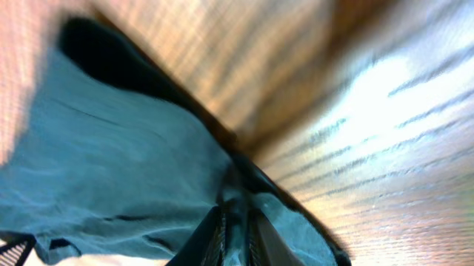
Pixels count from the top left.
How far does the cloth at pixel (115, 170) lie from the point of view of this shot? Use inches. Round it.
5 inches
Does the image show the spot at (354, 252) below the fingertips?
yes
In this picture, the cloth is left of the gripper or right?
left
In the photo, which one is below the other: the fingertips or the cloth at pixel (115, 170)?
the fingertips
